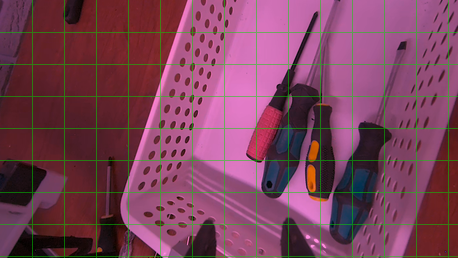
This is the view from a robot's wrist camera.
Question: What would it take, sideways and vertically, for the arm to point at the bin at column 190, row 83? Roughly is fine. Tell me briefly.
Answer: Adjust 6 centimetres left and 0 centimetres up.

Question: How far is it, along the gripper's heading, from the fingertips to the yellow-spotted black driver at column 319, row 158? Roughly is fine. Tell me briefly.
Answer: Still 10 centimetres.

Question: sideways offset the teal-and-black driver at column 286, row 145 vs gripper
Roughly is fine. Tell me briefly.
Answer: Just about 4 centimetres right.

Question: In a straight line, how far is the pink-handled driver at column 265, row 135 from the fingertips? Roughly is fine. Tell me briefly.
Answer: I'd put it at 14 centimetres.

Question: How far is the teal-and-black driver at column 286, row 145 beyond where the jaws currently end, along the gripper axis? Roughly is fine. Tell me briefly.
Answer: Around 11 centimetres forward.

